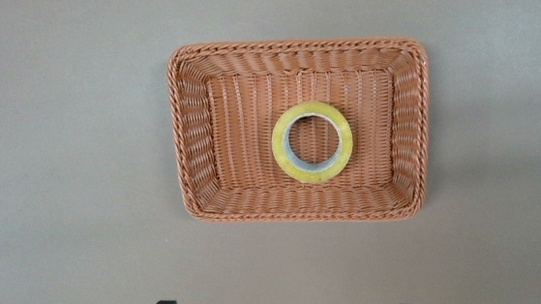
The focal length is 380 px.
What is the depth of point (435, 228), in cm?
59.7
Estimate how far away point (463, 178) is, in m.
0.58
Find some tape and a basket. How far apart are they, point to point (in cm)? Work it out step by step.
Tape: pixel (300, 169), depth ≈ 53.1 cm
Basket: pixel (230, 87), depth ≈ 55.5 cm
Gap in the image plane ≈ 16.1 cm
Depth gap = 55.5 - 53.1 = 2.4 cm
Distance = √(gap in the image plane² + depth gap²) = √(16.1² + 2.4²) = 16.3 cm
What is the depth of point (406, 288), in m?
0.62
